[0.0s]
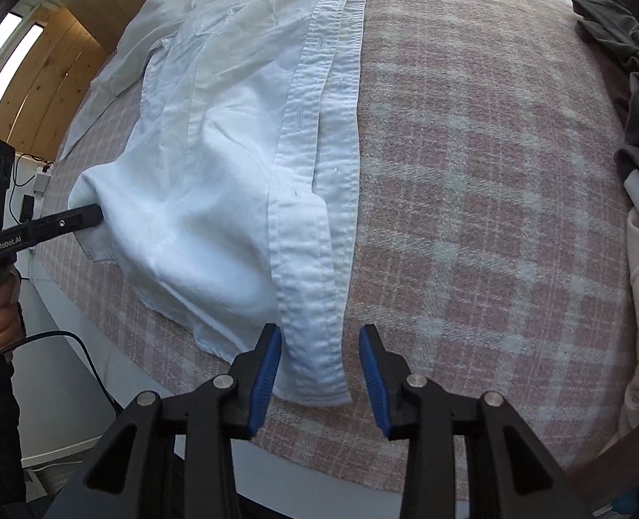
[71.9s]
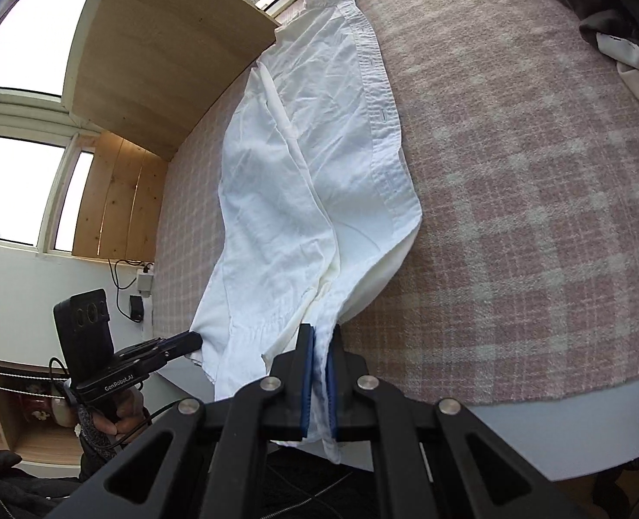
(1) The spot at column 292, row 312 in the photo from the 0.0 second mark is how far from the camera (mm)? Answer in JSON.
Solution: {"value_mm": 106}
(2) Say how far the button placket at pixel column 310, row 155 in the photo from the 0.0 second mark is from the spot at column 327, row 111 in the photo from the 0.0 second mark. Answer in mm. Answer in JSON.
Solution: {"value_mm": 28}
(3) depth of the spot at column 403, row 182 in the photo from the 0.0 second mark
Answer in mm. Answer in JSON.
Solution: {"value_mm": 114}
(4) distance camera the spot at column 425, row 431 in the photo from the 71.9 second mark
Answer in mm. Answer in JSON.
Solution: {"value_mm": 60}
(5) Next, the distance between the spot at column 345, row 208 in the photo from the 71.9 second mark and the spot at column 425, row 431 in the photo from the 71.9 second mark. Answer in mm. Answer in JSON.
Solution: {"value_mm": 120}
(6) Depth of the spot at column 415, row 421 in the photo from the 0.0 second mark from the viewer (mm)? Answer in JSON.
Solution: {"value_mm": 63}
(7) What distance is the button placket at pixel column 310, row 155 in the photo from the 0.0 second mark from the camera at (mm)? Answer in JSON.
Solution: {"value_mm": 123}
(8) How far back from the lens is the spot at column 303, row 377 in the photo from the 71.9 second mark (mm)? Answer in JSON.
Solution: {"value_mm": 81}
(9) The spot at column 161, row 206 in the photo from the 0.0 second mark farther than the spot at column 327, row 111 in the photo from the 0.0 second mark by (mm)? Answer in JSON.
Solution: {"value_mm": 23}
